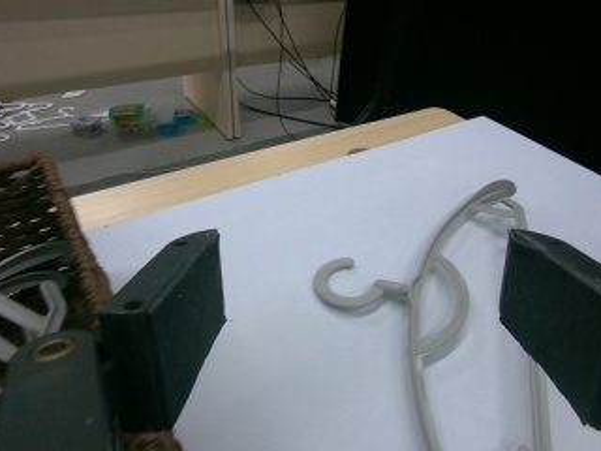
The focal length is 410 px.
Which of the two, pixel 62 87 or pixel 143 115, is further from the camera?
pixel 143 115

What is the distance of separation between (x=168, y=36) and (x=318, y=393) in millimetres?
1590

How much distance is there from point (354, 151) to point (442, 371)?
0.368 metres

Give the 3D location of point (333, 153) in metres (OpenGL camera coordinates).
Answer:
(0.049, 0.105, -0.588)

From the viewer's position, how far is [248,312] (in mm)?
338

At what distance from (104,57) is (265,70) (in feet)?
2.660

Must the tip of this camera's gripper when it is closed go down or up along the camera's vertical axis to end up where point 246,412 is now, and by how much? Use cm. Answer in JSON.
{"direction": "down", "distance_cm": 11.9}

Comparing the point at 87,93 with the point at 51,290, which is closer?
the point at 51,290

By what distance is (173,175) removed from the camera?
524 millimetres

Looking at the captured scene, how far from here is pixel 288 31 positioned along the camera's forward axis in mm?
1709

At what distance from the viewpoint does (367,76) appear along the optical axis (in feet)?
5.157

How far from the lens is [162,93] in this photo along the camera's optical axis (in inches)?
89.21

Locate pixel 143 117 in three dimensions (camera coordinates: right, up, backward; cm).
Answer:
(-73.0, 50.7, -194.9)

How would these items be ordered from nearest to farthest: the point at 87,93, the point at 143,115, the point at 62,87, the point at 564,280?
the point at 564,280
the point at 62,87
the point at 143,115
the point at 87,93

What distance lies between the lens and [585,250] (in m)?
0.421

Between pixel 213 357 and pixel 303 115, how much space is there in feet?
6.157

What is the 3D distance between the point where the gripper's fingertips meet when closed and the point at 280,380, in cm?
21.3

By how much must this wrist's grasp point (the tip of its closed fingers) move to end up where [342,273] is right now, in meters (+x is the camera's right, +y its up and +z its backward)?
(0.022, -0.038, -0.269)

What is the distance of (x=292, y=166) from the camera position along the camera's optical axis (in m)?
0.552

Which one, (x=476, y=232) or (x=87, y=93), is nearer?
(x=476, y=232)

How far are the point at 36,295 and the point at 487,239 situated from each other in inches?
16.68

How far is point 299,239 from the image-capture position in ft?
1.353

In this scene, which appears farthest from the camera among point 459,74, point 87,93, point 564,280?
point 87,93

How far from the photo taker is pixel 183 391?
0.078 m

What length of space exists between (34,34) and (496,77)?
1456 mm

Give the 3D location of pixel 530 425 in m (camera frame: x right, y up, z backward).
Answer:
(0.162, -0.141, -0.274)

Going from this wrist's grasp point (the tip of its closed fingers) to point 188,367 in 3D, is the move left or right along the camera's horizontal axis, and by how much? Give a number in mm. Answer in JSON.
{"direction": "left", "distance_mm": 40}
